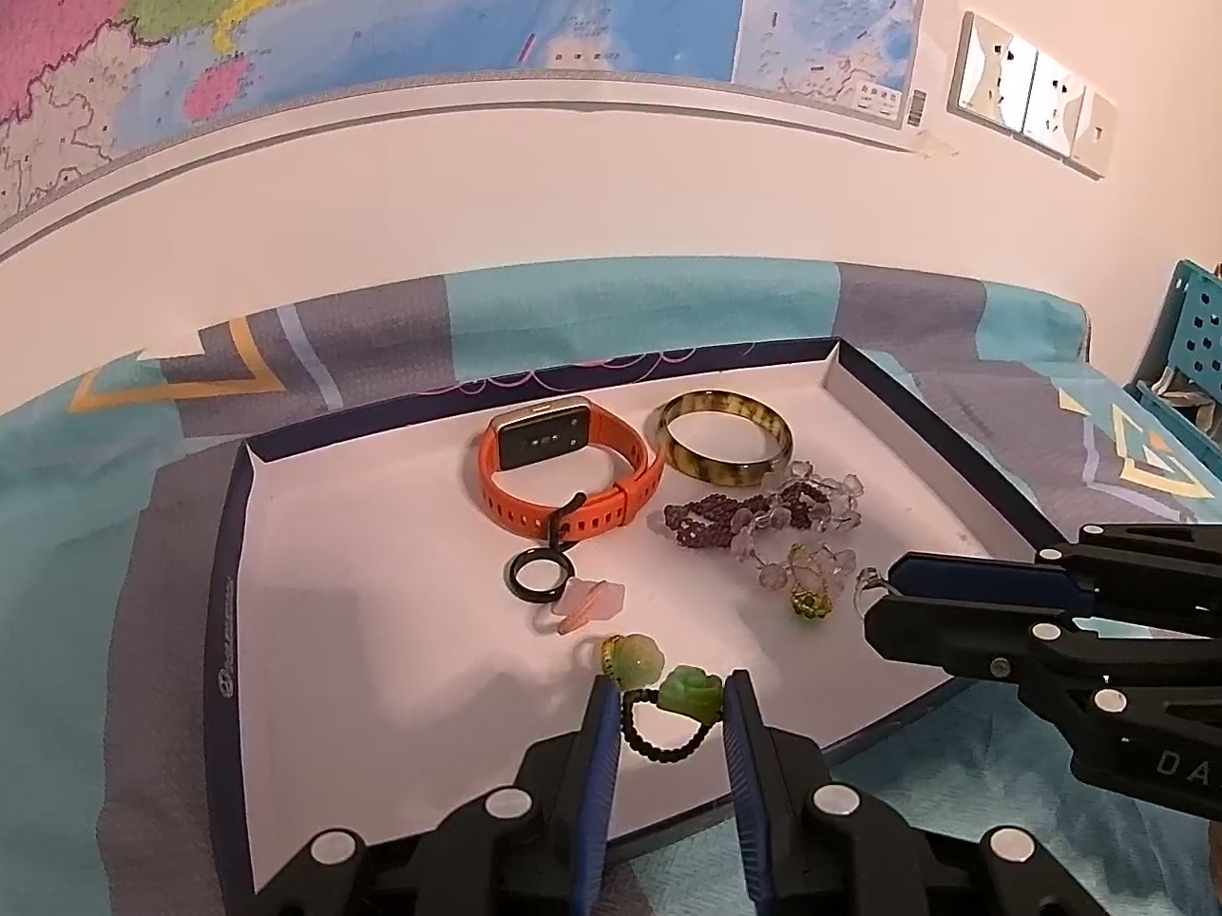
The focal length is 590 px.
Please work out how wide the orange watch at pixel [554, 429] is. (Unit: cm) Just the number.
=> 6.7
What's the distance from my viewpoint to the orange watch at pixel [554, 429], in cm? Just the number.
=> 23.0
